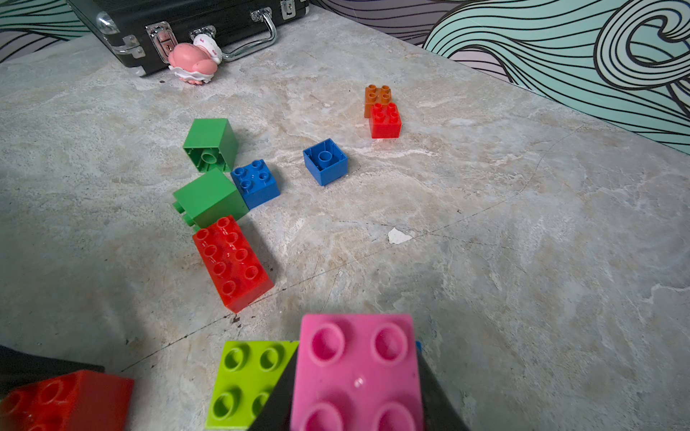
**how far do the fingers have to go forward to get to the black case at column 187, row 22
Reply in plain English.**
The gripper's remaining advance to be level with the black case at column 187, row 22 is 13.2 inches.

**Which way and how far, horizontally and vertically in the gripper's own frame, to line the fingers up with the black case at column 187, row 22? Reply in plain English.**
To line the gripper up with the black case at column 187, row 22 in its own frame, it should move 8.9 inches to the left and 6.2 inches up.

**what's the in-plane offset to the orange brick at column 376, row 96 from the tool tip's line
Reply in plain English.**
To face the orange brick at column 376, row 96 head-on, the hand should translate 1.1 inches to the right and 2.9 inches up.

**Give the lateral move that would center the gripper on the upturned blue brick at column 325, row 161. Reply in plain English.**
I need to move sideways to line up with the upturned blue brick at column 325, row 161, and the move is 1.1 inches to the left.

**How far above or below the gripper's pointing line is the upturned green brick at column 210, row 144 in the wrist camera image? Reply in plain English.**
In the wrist view, the vertical jog that puts the tool tip in line with the upturned green brick at column 210, row 144 is 1.6 inches up.

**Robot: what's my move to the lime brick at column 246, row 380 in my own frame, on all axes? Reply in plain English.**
To touch the lime brick at column 246, row 380, the robot must shift its gripper 1.9 inches to the left, 1.0 inches down and 0.2 inches forward.

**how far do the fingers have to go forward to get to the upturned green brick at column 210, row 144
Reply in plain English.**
The approach depth from the fingertips to the upturned green brick at column 210, row 144 is about 6.6 inches.

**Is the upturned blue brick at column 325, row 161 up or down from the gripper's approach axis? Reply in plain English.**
To aim directly at the upturned blue brick at column 325, row 161, the end effector must shift, in its own frame, up.

